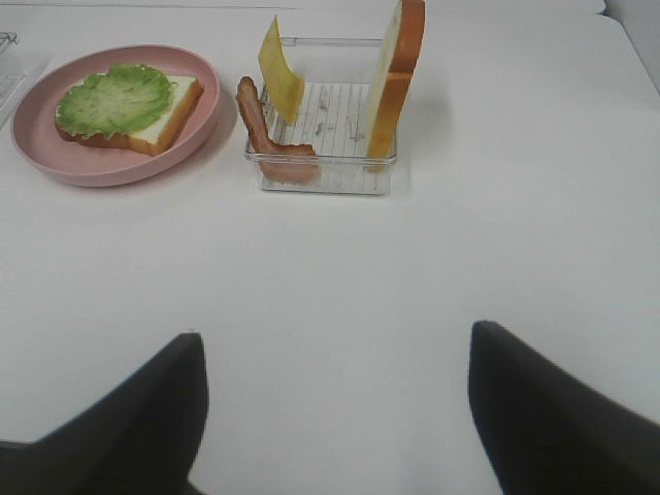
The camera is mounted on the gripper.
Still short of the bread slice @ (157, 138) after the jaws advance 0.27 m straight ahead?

yes

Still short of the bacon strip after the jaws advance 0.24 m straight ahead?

yes

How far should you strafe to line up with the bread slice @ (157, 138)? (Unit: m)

left: 0.157

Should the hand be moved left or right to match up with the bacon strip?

left

